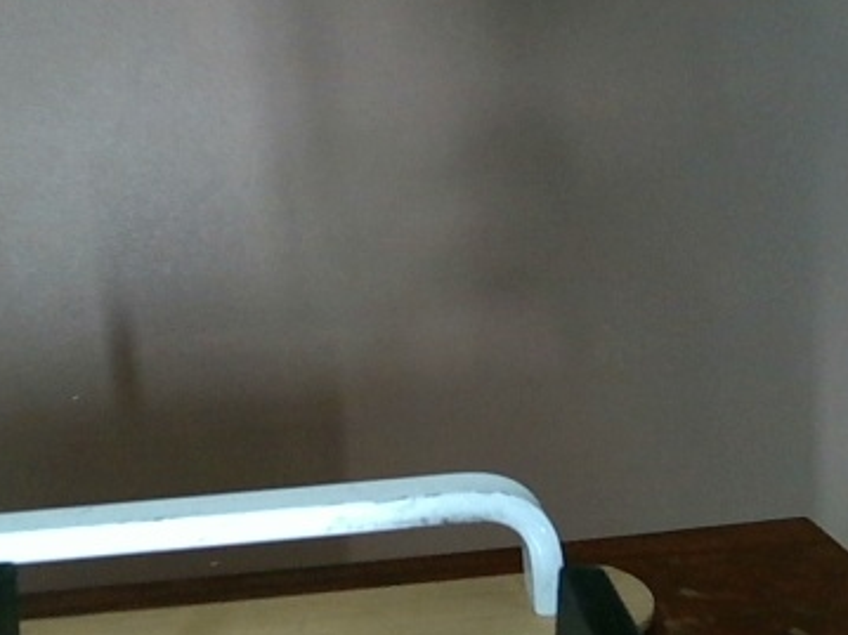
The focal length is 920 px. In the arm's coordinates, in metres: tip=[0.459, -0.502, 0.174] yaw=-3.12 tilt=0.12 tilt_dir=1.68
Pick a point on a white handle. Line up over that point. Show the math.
White handle: at (447, 499)
Going straight down, the gripper lands at: (314, 309)
Gap right in the image ~ 0.033 m
Gap up in the image ~ -0.003 m
Image right, in the arm's axes = (cos(yaw), sin(yaw)) = (cos(-3.12), sin(-3.12)) = (-1.000, -0.022)
Image up, in the arm's axes = (-sin(yaw), cos(yaw)) = (0.022, -1.000)
Move = gap right * image right + gap up * image up = 0.033 * (-1.000, -0.022) + (-0.003) * (0.022, -1.000) = (-0.033, 0.002) m
Goal = tip + move = (0.459, -0.502) + (-0.033, 0.002) = (0.426, -0.500) m
Length of the move = sqrt((-0.033)**2 + 0.002**2) = 0.033 m
Lined up already (within 0.02 m)? 0.033 >= 0.02, so no
